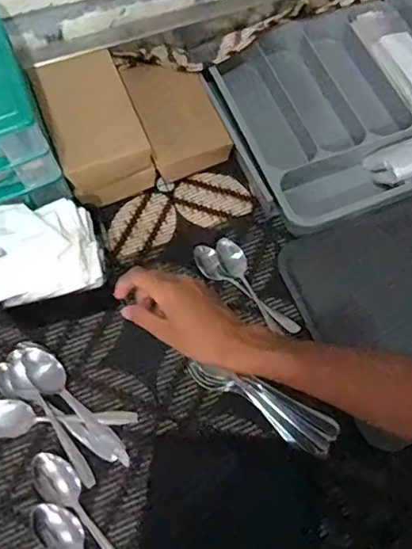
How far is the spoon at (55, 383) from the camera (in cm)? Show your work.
Edges: (22, 343), (125, 466)
Real size parallel to the image plane ≈ 18.0 cm
Size in the image = sqrt((125 - 22)^2 + (466 - 343)^2) = 160 px
Focal length ≈ 540 px
Depth = focal length * real size / size in the image = 540 * 18.0 / 160 = 60.8 cm
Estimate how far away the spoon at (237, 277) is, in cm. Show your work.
Edges: (203, 244), (293, 334)
Real size parallel to the image plane ≈ 16.0 cm
Size in the image = sqrt((293 - 203)^2 + (334 - 244)^2) = 127 px
Depth = focal length * real size / size in the image = 540 * 16.0 / 127 = 68.0 cm
